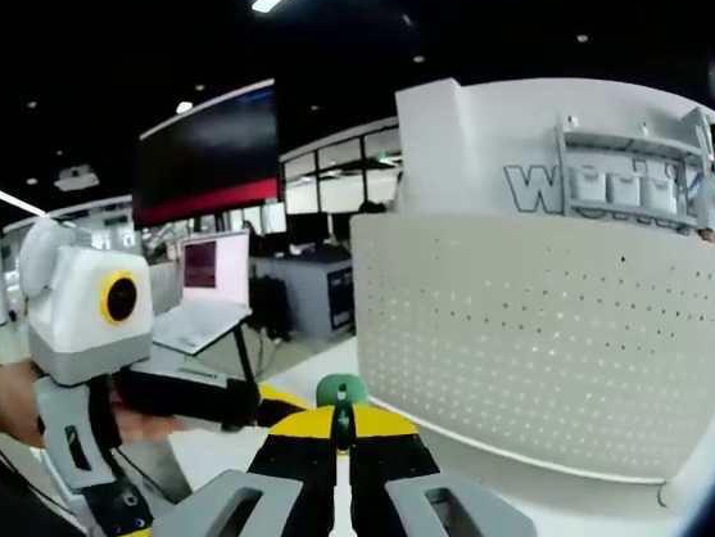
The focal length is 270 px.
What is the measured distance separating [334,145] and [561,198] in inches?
139.81

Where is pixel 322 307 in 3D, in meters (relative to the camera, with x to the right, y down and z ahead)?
(-0.327, 0.371, 2.551)

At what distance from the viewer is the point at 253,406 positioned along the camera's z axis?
0.15 m

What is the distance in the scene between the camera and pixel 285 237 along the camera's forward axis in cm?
294.8

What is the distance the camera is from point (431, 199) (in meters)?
2.66

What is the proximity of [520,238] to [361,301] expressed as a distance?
0.29m

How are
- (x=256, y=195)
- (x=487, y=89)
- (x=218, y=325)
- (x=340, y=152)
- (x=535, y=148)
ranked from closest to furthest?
1. (x=256, y=195)
2. (x=218, y=325)
3. (x=535, y=148)
4. (x=487, y=89)
5. (x=340, y=152)

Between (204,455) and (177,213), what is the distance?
0.65m

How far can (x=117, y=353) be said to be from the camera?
0.10m

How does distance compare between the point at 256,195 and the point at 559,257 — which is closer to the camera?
the point at 559,257

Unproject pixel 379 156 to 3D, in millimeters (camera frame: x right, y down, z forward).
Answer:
(336, -1666, 3794)

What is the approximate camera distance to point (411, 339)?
42.6cm

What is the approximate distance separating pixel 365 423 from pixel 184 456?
1.546 feet

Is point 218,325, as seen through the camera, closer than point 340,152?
Yes

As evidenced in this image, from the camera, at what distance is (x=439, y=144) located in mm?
2474

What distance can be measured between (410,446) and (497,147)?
9.632ft

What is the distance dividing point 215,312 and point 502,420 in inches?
30.12

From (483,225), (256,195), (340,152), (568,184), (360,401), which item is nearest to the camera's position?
(360,401)

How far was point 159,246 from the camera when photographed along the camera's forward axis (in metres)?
3.76

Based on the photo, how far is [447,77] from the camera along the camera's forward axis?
220.1cm

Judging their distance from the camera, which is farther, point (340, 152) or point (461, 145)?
point (340, 152)

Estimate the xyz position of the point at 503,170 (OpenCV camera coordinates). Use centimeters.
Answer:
(147.1, -99.0, 232.1)

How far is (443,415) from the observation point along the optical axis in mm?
402
